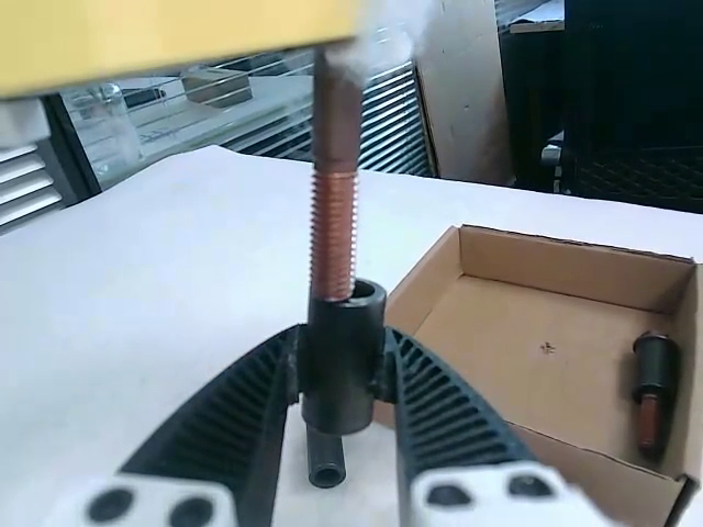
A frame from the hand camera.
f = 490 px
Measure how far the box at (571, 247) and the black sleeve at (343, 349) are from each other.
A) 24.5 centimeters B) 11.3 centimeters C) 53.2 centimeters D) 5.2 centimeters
A)
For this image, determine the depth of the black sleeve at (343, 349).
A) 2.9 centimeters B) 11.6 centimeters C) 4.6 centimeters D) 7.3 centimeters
B)
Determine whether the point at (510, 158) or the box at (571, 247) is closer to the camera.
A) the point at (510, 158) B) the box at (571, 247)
B)
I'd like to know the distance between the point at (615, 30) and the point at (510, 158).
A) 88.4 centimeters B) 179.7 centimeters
A)
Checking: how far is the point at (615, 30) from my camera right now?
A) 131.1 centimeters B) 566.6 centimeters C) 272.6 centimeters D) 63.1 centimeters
D)
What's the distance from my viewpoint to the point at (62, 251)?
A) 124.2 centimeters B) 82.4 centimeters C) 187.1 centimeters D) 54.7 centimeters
D)
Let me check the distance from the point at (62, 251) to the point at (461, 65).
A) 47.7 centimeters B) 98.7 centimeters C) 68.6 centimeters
B)
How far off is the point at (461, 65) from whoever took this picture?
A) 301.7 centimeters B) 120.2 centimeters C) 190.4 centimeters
B)
